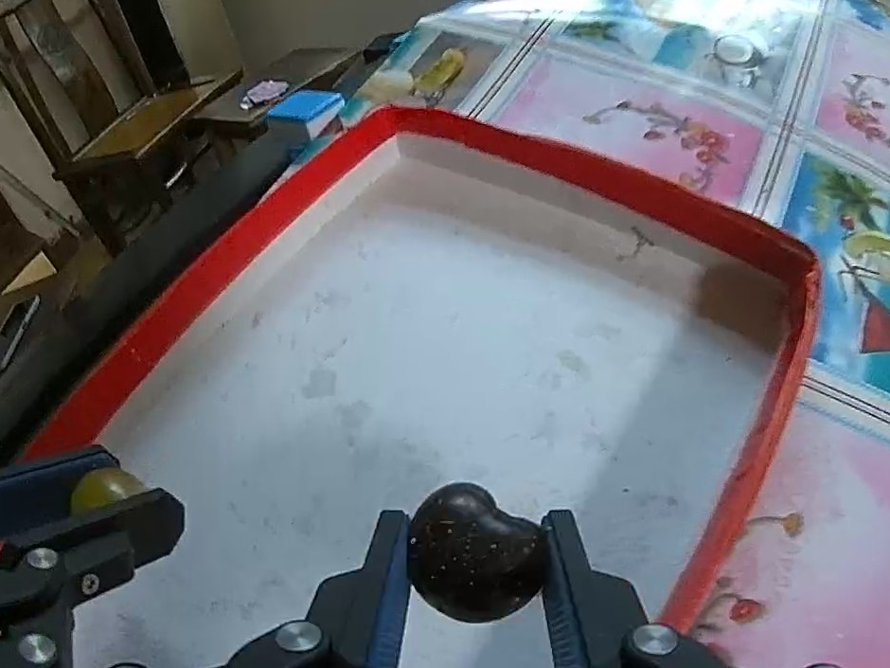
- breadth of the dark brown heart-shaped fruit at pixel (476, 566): 2.9 cm
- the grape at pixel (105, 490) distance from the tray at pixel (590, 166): 19.5 cm
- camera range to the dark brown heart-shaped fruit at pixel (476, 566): 10.6 cm
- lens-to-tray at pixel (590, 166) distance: 20.6 cm
